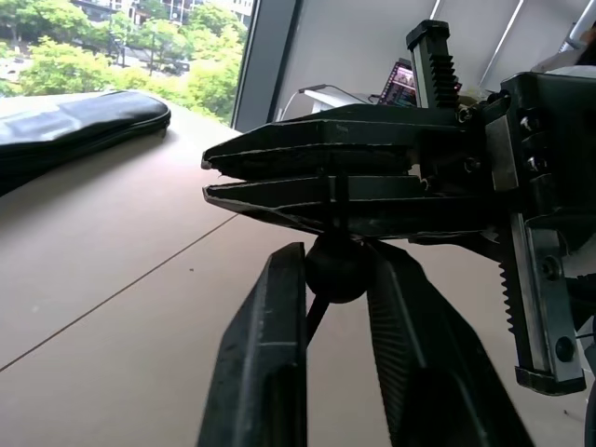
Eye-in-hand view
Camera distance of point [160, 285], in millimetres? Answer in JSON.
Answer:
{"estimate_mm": 292}
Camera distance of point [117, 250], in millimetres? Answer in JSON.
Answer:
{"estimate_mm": 313}
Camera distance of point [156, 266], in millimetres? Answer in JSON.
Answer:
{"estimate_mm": 309}
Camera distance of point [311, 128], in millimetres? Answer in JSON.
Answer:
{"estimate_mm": 94}
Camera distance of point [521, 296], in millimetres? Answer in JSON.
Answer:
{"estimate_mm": 99}
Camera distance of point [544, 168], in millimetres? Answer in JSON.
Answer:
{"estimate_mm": 90}
